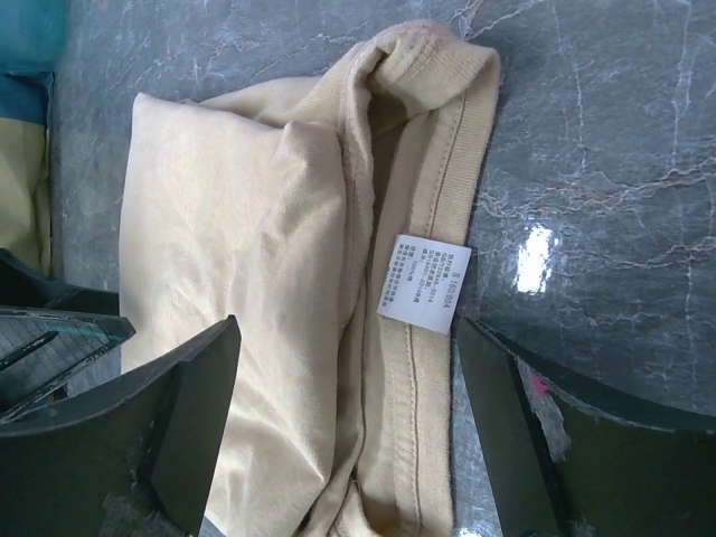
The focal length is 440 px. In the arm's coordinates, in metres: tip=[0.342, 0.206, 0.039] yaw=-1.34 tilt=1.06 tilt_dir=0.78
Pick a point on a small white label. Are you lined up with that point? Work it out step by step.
Small white label: at (426, 271)
Going straight down, the gripper lands at: (395, 322)
Error right in the image ≈ 0.016 m
Error up in the image ≈ 0.020 m
Image right, in the arm's axes = (cos(yaw), sin(yaw)) = (cos(-1.34), sin(-1.34)) = (0.229, -0.973)
Image up, in the arm's axes = (-sin(yaw), cos(yaw)) = (0.973, 0.229)
Move = error right × image right + error up × image up = 0.016 × (0.229, -0.973) + 0.020 × (0.973, 0.229) = (0.023, -0.011) m
New position = tip + move = (0.342, 0.206) + (0.023, -0.011) = (0.365, 0.195) m
Length of the move = √(0.023² + (-0.011)²) = 0.025 m
Lined up (within 0.02 m)? 0.025 ≥ 0.02, so no
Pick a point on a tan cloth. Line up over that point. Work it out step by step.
Tan cloth: at (272, 192)
Going straight down, the gripper lands at: (395, 322)
Error right in the image ≈ -0.032 m
Error up in the image ≈ 0.050 m
Image right, in the arm's axes = (cos(yaw), sin(yaw)) = (cos(-1.34), sin(-1.34)) = (0.229, -0.973)
Image up, in the arm's axes = (-sin(yaw), cos(yaw)) = (0.973, 0.229)
Move = error right × image right + error up × image up = -0.032 × (0.229, -0.973) + 0.050 × (0.973, 0.229) = (0.041, 0.043) m
New position = tip + move = (0.342, 0.206) + (0.041, 0.043) = (0.383, 0.249) m
Length of the move = √(0.041² + 0.043²) = 0.059 m
Lined up already (within 0.02 m)? 0.059 ≥ 0.02, so no
